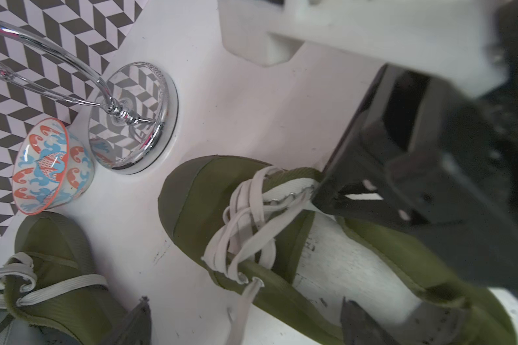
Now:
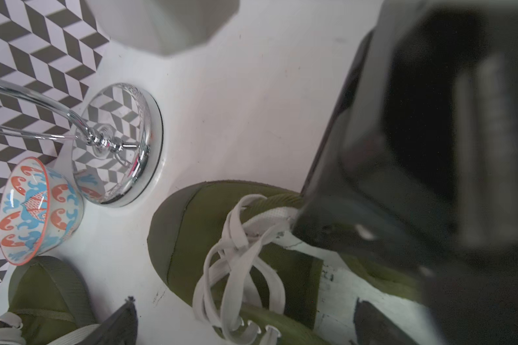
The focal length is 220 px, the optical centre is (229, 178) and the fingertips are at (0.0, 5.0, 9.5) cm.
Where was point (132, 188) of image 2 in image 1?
[143, 159]
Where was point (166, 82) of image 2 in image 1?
[185, 67]
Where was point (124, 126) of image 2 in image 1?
[138, 104]
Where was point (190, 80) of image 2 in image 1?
[208, 68]
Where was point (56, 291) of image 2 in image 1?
[64, 242]
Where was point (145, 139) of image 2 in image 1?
[161, 116]
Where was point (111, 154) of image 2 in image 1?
[127, 126]
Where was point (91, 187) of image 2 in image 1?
[103, 154]
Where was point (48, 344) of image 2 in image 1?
[57, 283]
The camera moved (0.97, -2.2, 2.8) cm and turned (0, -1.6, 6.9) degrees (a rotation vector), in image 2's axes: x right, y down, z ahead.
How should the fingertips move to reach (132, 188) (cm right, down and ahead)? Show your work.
In image 1: (143, 159)
Lens distortion: small, but non-square pixels can throw off triangulation
Depth by eye ≈ 25.7 cm
Right of the camera = (x - centre x) × depth / focal length = (132 - 229) × 25.7 / 220 = -11.3 cm
Down from the camera = (y - centre y) × depth / focal length = (188 - 178) × 25.7 / 220 = 1.2 cm
Offset = (right, down, depth) - fingertips = (-11.3, 1.2, 25.7) - (0.0, 5.0, 9.5) = (-11.3, -3.8, 16.2) cm
Between the fingers? no
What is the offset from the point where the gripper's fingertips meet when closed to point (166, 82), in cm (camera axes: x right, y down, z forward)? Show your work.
In image 1: (185, 67)
Lens distortion: small, but non-square pixels can throw off triangulation
Depth by eye ≈ 26.4 cm
Right of the camera ≈ -7.7 cm
Down from the camera ≈ -10.9 cm
Offset = (right, down, depth) - fingertips = (-7.7, -10.9, 26.4) - (0.0, 5.0, 9.5) = (-7.7, -15.9, 16.9) cm
Between the fingers? no
